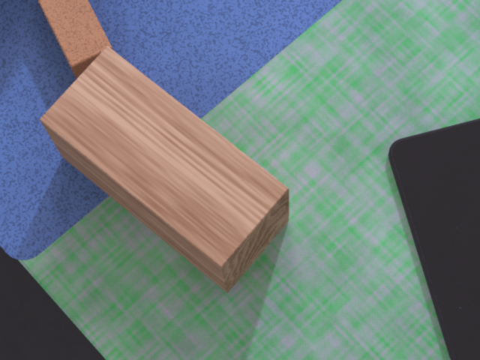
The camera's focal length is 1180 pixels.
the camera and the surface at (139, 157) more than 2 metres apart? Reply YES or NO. NO
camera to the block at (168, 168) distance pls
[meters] 0.677
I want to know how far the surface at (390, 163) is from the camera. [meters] 0.747
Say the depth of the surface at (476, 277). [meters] 0.718
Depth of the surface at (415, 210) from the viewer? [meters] 0.732
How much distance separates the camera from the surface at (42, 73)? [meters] 0.777
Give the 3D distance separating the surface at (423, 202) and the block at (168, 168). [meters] 0.167
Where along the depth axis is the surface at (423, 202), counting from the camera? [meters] 0.733
